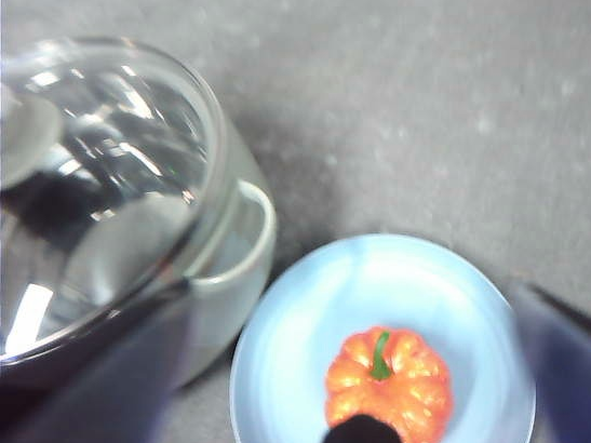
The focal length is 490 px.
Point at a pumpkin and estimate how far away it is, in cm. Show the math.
Position in the image: (388, 385)
Edges: (331, 363), (452, 408)
Apparent size = √((452 − 331)² + (408 − 363)²) = 129 px
Real size ≈ 7.6 cm
Depth = focal length × real size / apparent size = 490 × 7.6 / 129 = 28.9 cm
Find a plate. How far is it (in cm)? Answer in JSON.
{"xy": [314, 316], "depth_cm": 36.9}
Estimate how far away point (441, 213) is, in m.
0.407
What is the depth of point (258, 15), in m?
0.578
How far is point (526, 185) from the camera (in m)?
0.411
